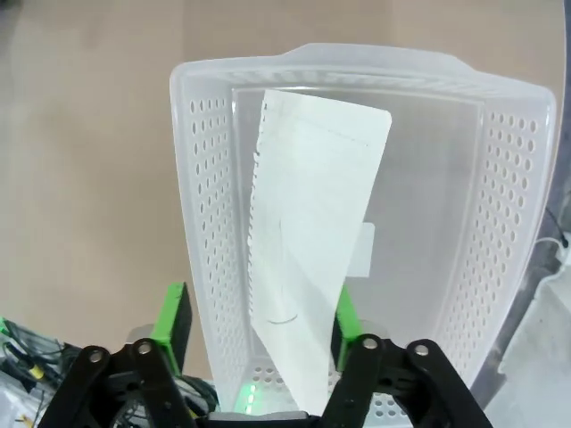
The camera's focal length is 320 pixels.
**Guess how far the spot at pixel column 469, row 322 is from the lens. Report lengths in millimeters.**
Around 224 millimeters.

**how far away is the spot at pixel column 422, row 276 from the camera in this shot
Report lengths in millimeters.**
Around 258 millimeters.

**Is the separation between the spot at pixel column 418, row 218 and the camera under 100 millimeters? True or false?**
False.

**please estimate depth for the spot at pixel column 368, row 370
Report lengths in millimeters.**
Around 87 millimeters.

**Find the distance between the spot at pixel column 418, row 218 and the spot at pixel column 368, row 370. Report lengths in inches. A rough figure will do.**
Around 7 inches.

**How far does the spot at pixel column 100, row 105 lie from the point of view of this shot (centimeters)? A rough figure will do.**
Around 23 centimeters.

